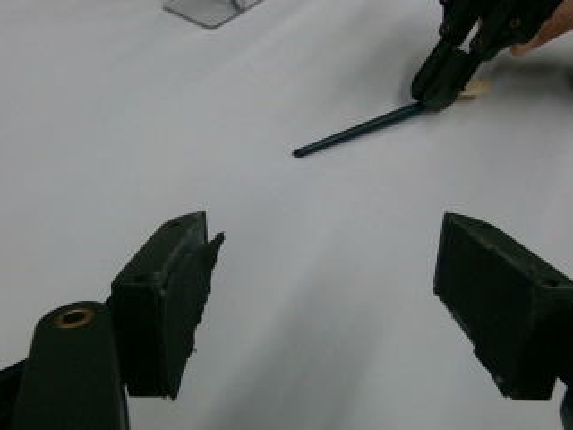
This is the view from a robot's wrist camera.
| pixel (387,199) depth | 0.228 m |
| depth excess of pixel (178,120) over pixel (102,183) | 0.034 m |
| closest to lens, the pencil @ (359,133) or pixel (330,61) | The pencil @ (359,133) |
| distance camera to pixel (273,373) | 0.166 m |
